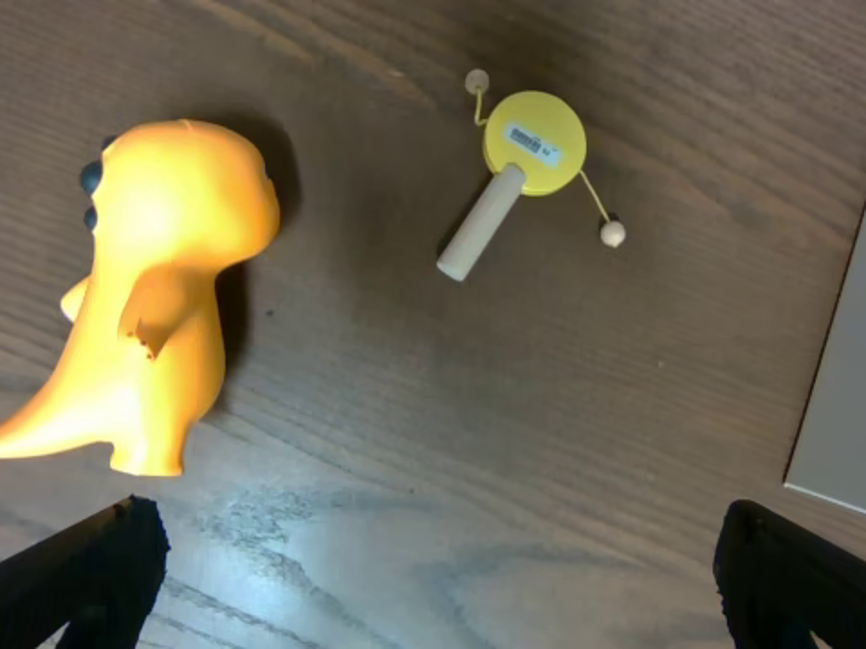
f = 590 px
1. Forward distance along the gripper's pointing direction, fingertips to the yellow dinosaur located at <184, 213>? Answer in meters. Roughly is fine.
0.14m
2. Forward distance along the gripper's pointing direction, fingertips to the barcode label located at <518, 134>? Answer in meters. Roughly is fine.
0.22m
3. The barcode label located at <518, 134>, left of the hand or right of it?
right
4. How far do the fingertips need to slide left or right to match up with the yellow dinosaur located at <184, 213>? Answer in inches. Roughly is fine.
left by 4in
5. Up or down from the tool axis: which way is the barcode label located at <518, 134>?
up
